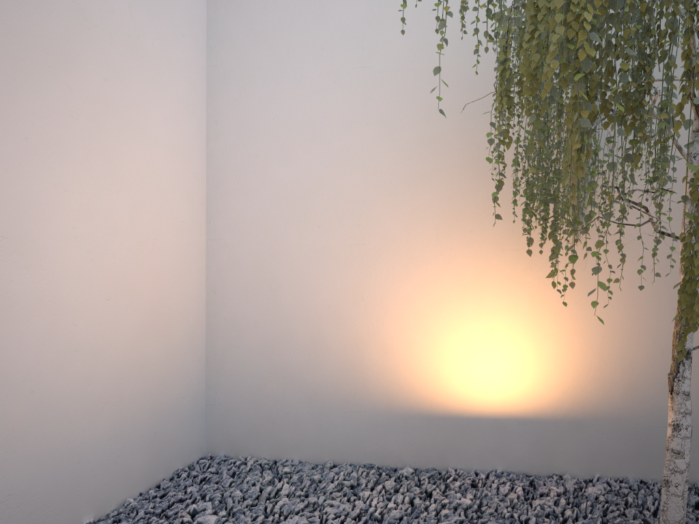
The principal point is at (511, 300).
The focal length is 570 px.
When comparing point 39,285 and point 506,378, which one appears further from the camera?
point 506,378

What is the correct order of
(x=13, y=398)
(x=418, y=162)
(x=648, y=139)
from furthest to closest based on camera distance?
1. (x=418, y=162)
2. (x=13, y=398)
3. (x=648, y=139)

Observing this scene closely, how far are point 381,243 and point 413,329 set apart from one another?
47 centimetres

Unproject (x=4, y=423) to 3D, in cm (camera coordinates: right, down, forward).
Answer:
(-169, 41, 193)

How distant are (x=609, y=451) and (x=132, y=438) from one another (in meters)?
2.22

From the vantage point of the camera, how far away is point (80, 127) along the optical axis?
2170 mm

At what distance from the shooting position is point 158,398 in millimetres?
2692

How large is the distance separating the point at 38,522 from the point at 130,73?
179 centimetres

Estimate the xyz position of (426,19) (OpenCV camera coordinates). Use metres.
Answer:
(-0.44, -1.38, 2.82)

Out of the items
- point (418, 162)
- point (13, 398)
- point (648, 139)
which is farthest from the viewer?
point (418, 162)

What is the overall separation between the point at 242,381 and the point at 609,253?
2.02m

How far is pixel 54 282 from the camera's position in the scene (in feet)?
6.87

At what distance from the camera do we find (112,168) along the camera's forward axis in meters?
2.33

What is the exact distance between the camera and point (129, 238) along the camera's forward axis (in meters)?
2.45

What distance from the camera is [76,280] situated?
2.19 metres

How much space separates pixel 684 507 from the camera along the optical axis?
234 centimetres

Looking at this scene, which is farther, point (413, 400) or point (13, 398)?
point (413, 400)

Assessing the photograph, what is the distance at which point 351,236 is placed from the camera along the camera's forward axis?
2.93 m

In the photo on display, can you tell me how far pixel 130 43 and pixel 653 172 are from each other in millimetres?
2233

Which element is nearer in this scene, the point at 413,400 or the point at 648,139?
the point at 648,139

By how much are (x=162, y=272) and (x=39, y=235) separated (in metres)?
0.65

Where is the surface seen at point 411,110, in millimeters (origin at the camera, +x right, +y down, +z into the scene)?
(-512, -950, 2860)

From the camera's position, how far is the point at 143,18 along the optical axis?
8.07 feet
